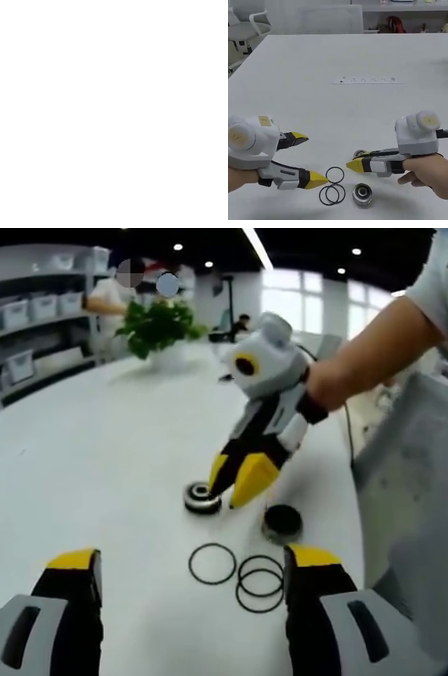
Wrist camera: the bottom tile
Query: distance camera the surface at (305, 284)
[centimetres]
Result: 345.9
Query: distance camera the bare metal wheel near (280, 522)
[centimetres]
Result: 20.5
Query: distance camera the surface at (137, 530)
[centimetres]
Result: 20.7
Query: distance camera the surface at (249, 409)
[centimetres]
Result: 25.6
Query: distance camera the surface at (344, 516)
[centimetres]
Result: 23.1
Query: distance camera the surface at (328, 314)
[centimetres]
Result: 364.1
